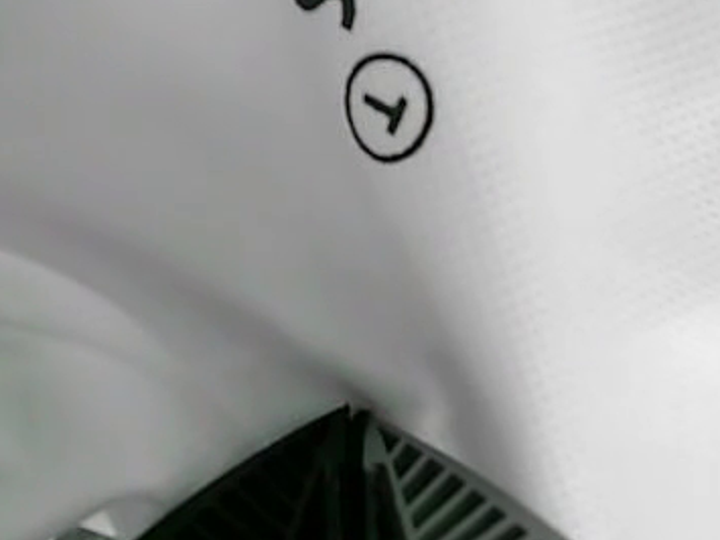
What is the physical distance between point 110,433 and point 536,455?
0.07 m

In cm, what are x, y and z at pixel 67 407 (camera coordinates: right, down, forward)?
(-4.6, 2.2, 14.6)

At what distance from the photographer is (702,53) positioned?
13.4cm

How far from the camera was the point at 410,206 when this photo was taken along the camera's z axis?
138mm

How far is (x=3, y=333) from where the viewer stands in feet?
0.48

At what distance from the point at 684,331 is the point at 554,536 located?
48 mm

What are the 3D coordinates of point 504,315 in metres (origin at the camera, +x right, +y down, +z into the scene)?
(0.022, 0.007, 0.140)

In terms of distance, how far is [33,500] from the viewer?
0.477 feet

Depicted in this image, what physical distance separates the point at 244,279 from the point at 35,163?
0.115ft

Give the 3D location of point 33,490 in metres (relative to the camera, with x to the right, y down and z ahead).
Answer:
(-0.051, 0.034, 0.145)

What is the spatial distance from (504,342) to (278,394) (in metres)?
0.04

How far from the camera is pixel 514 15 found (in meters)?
0.13

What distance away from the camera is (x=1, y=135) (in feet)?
0.45

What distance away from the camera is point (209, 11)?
13.6 centimetres

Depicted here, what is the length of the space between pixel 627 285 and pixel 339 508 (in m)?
0.06

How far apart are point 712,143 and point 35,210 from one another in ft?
0.34

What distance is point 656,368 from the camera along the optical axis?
0.478 ft

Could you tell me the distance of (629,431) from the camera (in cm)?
14.7
